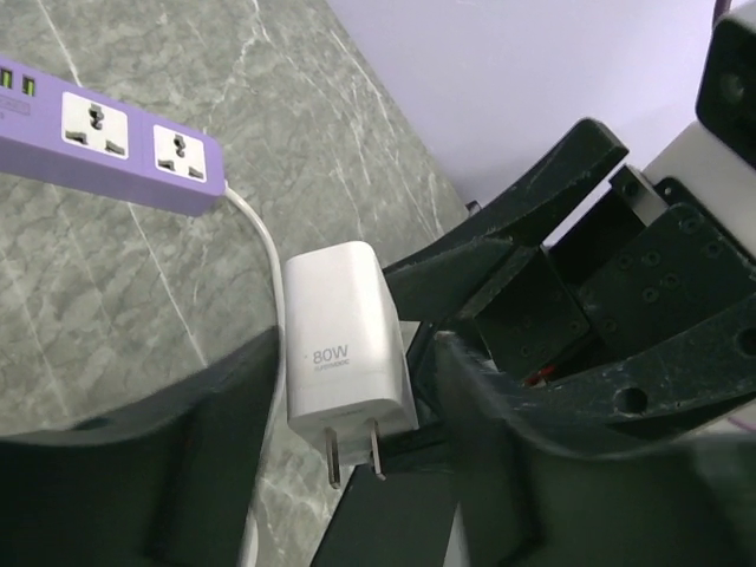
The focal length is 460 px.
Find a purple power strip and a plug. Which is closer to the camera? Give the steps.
Purple power strip: at (51, 152), depth ≈ 23.8 cm
Plug: at (350, 398), depth ≈ 12.1 cm
Comparison: 12.1 < 23.8
Answer: plug
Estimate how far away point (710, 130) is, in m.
0.156
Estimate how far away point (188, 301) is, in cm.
29.6
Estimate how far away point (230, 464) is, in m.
0.108
